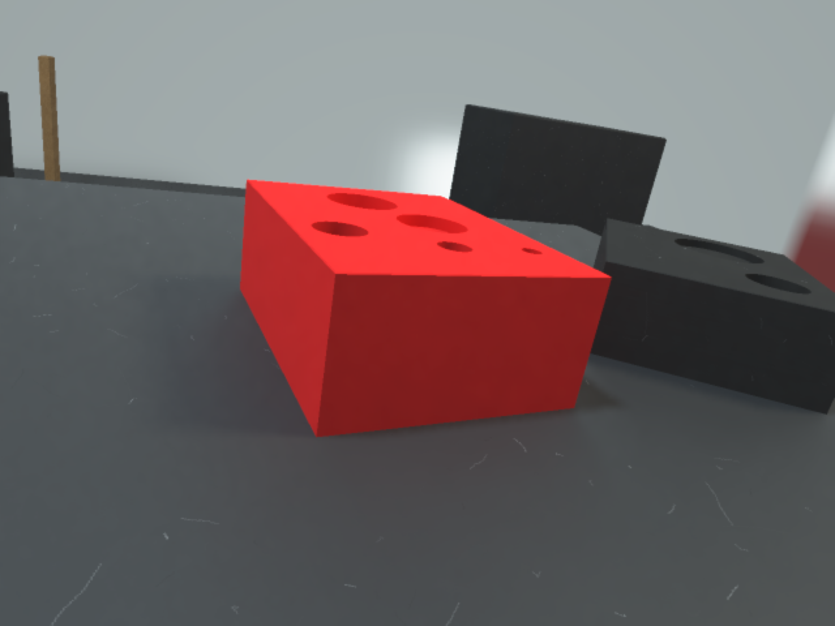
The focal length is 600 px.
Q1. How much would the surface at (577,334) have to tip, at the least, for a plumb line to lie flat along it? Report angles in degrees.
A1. 0

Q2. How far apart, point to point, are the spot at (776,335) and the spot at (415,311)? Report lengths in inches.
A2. 8

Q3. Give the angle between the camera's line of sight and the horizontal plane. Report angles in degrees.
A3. 20

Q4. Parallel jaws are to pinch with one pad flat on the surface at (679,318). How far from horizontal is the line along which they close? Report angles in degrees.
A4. 0

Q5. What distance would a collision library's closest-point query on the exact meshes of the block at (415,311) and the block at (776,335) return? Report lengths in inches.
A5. 2

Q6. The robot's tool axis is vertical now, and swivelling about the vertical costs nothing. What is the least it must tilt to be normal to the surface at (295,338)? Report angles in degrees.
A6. 90

